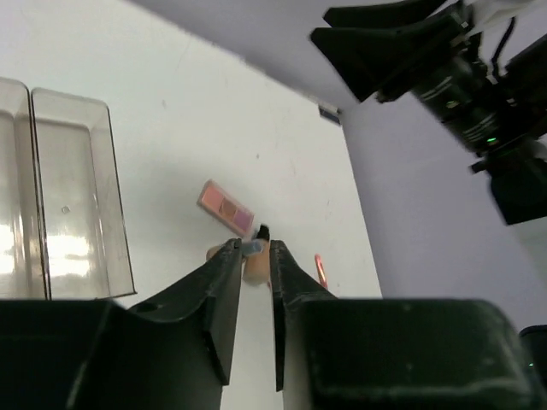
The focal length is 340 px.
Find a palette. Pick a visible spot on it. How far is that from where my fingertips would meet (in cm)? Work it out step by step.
Where the fingertips would meet: at (254, 246), depth: about 14.9 cm
Palette: at (215, 201), depth: about 54.5 cm
Forward = object depth - fingertip depth = 54.5 - 14.9 = 39.6 cm
Right of the fingertips: about -7.8 cm
Down from the fingertips: about -2.8 cm
Straight-line distance = sqrt(forward^2 + right^2 + down^2) = sqrt(39.6^2 + (-7.8)^2 + (-2.8)^2) = 40.5 cm
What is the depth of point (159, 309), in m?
0.07
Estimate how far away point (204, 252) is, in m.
0.51
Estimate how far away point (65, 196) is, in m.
0.39
